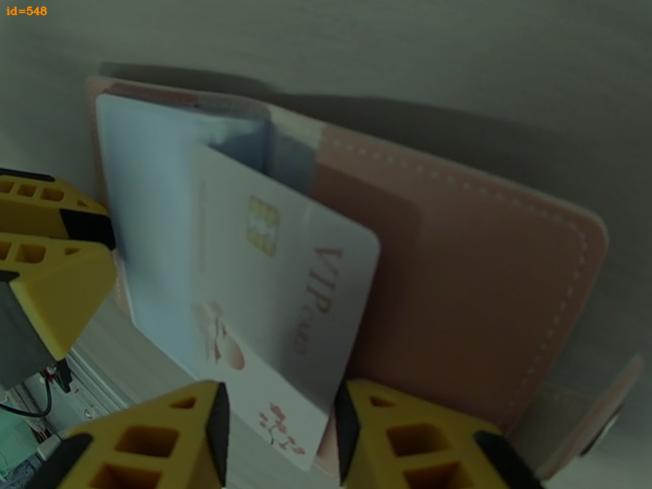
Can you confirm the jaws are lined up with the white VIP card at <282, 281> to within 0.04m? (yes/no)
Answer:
yes
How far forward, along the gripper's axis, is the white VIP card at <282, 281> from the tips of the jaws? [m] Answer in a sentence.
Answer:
Measured along the approach axis, the fingertips are short of the white VIP card at <282, 281> by 0.012m.
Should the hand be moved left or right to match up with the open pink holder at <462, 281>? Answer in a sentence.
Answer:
The open pink holder at <462, 281> lies to the gripper's right.
